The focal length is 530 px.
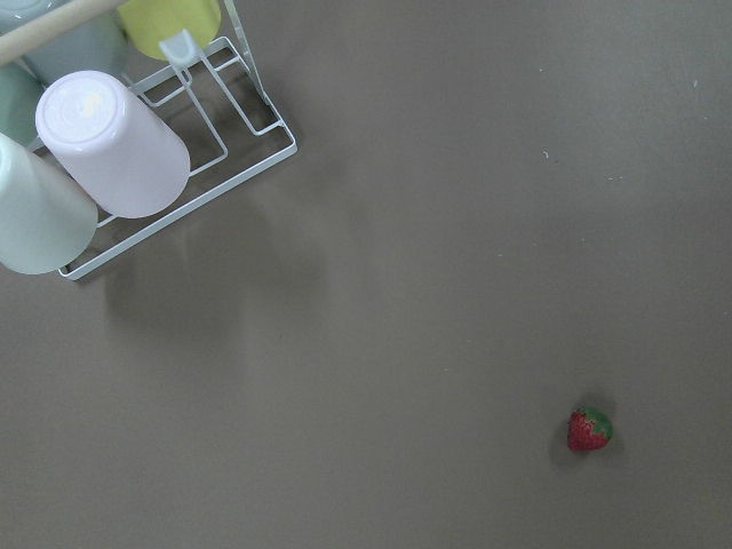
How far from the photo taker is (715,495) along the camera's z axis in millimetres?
414

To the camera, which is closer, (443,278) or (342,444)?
(342,444)

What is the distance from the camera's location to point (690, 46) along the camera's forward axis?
1.665 ft

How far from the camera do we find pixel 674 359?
439 millimetres

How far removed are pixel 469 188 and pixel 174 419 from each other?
0.316 metres

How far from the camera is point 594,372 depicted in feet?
1.431

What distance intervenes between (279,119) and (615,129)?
307mm

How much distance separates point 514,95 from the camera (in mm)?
495

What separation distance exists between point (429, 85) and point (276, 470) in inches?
14.35

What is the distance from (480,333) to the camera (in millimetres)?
443

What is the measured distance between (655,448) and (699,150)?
0.269 m

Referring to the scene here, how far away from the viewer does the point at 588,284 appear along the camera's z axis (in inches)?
17.84

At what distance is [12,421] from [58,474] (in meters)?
0.059

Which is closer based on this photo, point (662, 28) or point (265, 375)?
point (265, 375)

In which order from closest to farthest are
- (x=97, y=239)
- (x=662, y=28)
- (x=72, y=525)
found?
(x=72, y=525), (x=97, y=239), (x=662, y=28)

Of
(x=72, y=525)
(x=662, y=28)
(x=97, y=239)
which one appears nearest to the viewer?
(x=72, y=525)

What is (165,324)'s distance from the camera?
0.444 m

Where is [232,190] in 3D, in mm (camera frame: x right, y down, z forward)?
(-119, -77, 473)

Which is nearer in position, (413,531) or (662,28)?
(413,531)

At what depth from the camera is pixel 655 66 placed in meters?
0.502

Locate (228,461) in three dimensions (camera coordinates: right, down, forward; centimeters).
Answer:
(-10.9, 14.5, 41.9)

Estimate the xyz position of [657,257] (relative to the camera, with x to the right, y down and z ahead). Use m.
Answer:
(0.251, -0.017, 0.459)

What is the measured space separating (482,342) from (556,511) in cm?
14.1
